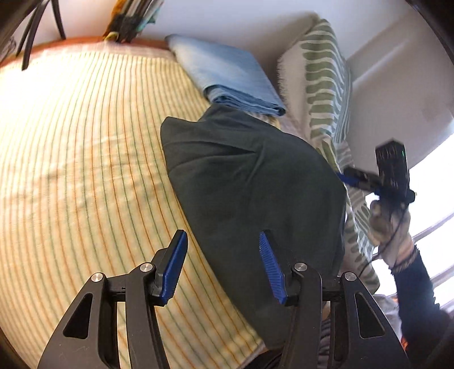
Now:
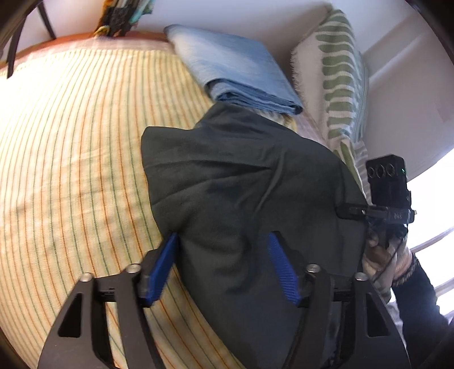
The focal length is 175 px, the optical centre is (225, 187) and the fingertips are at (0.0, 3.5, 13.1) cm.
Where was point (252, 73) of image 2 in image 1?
[242, 80]
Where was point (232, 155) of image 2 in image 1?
[226, 140]
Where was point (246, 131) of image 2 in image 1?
[237, 126]
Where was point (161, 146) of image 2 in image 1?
[177, 130]
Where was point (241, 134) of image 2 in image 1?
[233, 127]
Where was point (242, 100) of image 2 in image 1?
[233, 102]
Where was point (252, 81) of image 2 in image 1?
[242, 86]
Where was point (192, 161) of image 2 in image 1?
[200, 141]
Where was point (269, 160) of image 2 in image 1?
[254, 147]
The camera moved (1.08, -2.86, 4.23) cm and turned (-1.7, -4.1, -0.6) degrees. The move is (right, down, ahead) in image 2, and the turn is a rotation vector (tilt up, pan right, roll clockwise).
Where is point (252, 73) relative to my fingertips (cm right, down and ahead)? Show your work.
Match in image 1: (242, 80)
Lens distortion: too large to triangulate
Depth ≈ 25.5 cm
Right of the camera ≈ 4.8 cm
Down from the camera ≈ -19.8 cm
From the fingertips = (right, down, depth) − fingertips = (4.8, -19.8, 25.5) − (0.0, 3.5, 13.1) = (4.8, -23.3, 12.4) cm
Between the fingers? no
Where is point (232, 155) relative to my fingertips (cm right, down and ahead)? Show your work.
Match in image 1: (226, 140)
Lens distortion: small
With the camera's turn undone = (226, 140) rotated by (1.7, 4.1, 0.6) degrees = (239, 134)
Shift in y = 134 − 155 = -21 px
Pixels from centre = 134 − 187 = -53 px
Depth = (focal length × move down − pixels from centre × move ahead) ÷ shift = (175 × (-2.86) − (-53) × 4.23) ÷ (-21) = (-500.5 − (-224.19)) ÷ (-21) = -276.31 ÷ (-21) = 13.2 cm
Right of the camera = (x − centre x) × depth ÷ focal length = (232 − 225) × 13.2 ÷ 175 = 0.5 cm
Down from the camera = (y − centre y) × depth ÷ focal length = (155 − 187) × 13.2 ÷ 175 = -2.4 cm
From the fingertips = (right, down, depth) − fingertips = (0.5, -2.4, 13.2) − (0.0, 3.5, 13.1) = (0.5, -5.9, 0.1) cm
Between the fingers? no
